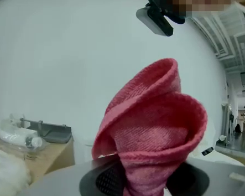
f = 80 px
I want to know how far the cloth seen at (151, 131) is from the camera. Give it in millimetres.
Approximately 64 mm
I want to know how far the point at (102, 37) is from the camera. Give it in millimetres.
Approximately 571 mm
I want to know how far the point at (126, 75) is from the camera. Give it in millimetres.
Approximately 569 mm
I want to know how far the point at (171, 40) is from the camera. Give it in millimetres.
Approximately 737 mm
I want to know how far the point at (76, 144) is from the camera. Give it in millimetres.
Approximately 435 mm
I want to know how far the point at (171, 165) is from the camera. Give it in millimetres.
Approximately 50 mm
